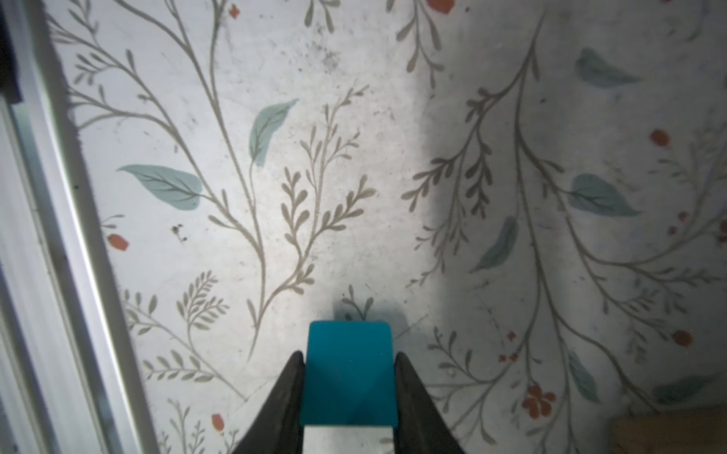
The teal block at <349, 386> is roughly 1 inch across.
The z-distance from the camera to the teal block at <349, 386> is 3 inches.
